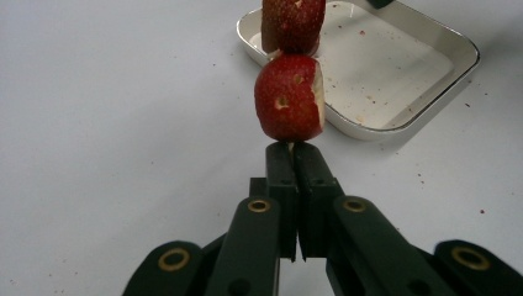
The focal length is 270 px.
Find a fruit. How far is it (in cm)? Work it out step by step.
Position in the image: (289, 101)
Endpoints: (289, 54), (289, 141)
Size in pixels = 141 - 54 = 87 px
Actual size ≈ 2.9 cm
Depth = focal length × actual size / size in pixels = 270 × 2.9 / 87 = 9.0 cm
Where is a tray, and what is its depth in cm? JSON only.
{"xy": [399, 61], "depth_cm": 21.8}
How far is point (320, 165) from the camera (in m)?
0.084
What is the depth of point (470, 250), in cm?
5.6
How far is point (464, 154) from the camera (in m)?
0.171
